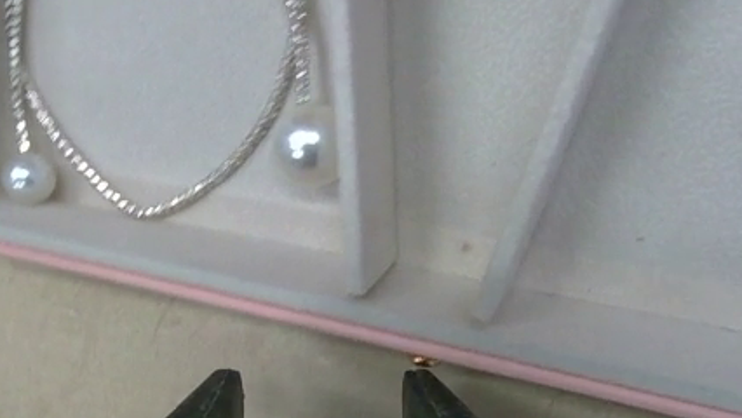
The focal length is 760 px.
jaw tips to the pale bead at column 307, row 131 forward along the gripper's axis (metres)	0.033
